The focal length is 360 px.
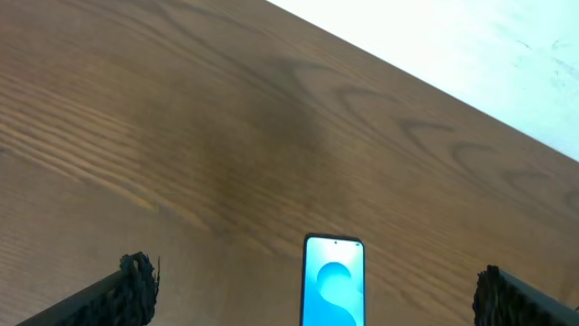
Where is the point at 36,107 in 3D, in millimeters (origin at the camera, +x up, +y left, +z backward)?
(59, 267, -394)

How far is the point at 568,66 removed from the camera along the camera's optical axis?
0.470 m

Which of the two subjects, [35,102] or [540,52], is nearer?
[35,102]

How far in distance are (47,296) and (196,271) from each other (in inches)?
5.08

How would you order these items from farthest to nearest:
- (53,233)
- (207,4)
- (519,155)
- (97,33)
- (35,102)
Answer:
(519,155)
(207,4)
(97,33)
(35,102)
(53,233)

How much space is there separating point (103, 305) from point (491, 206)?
22.20 inches

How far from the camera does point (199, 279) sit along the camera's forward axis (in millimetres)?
374

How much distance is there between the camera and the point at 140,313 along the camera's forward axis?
0.327 ft

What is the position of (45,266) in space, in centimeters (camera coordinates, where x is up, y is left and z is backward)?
(-9.5, 22.4, -34.3)

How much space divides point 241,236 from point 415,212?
0.238 meters

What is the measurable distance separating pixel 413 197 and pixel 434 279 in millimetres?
111

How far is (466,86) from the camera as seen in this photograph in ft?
1.836

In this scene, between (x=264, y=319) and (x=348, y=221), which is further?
(x=348, y=221)

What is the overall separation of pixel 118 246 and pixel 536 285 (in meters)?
0.553

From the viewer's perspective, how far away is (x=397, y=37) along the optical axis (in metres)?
0.525

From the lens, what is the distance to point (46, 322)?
0.068m

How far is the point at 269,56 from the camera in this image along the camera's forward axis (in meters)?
0.506

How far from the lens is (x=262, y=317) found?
1.235ft

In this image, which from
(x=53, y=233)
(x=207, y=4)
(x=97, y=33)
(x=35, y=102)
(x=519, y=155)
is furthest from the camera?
(x=519, y=155)

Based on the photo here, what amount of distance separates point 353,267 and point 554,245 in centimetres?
36.1

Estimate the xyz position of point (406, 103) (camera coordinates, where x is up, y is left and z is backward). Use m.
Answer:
(0.093, -0.185, -0.548)

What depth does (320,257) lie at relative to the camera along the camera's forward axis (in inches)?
16.15
